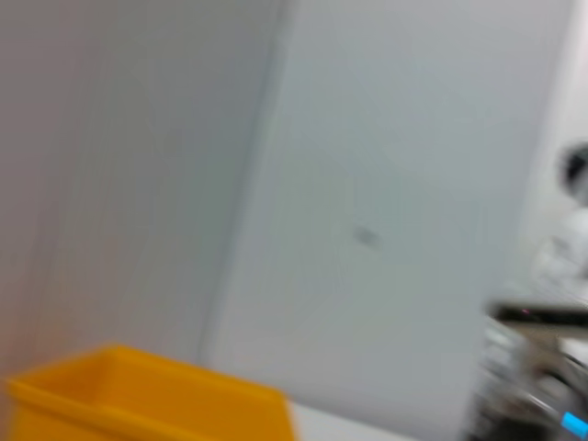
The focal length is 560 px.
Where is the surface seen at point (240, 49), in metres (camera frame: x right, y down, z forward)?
(-0.065, -0.239, 0.771)

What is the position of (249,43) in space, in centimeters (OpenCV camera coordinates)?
(-5.4, -25.5, 79.7)

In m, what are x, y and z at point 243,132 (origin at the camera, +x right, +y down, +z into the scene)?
(-0.065, -0.135, 0.833)

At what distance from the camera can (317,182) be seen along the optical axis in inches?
31.93

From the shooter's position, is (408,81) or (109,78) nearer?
(109,78)

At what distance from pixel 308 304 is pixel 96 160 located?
0.402 m

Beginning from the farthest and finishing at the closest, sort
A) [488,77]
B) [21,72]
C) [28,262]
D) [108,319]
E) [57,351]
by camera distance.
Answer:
[488,77]
[108,319]
[57,351]
[28,262]
[21,72]

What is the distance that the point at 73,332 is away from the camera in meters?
0.559

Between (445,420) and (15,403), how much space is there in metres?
0.579

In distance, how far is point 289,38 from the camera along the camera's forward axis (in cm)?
81.4

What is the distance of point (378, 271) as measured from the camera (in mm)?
797

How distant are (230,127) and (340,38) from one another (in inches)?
7.91

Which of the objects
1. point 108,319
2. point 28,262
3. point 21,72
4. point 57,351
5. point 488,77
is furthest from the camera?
point 488,77

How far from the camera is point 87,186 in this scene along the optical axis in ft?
1.722

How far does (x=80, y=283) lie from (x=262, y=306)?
33.5cm

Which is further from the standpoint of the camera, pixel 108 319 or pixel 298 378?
pixel 298 378

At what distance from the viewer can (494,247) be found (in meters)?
0.763

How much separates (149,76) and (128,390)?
1.023 feet

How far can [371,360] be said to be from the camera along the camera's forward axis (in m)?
0.804

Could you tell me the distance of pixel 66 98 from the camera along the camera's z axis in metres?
0.471

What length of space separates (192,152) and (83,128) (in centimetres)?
21.9

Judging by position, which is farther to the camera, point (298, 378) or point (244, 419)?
point (298, 378)

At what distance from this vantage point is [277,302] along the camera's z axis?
830 millimetres
